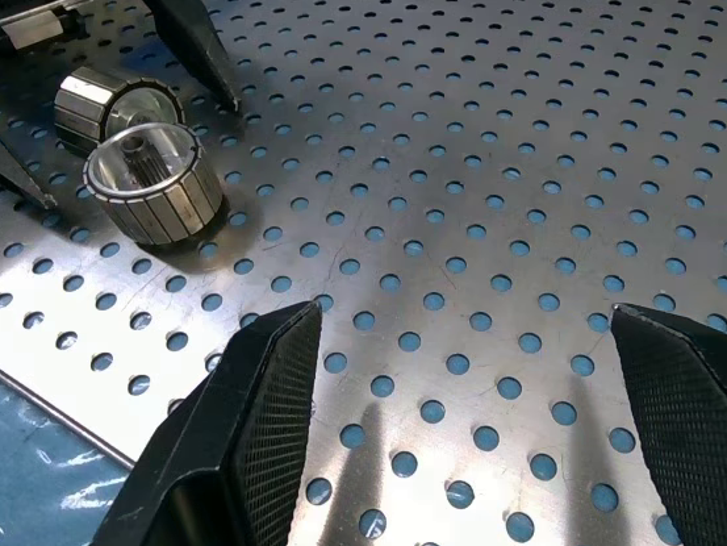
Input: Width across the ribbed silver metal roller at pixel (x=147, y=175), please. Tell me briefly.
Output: 3.3 centimeters or so.
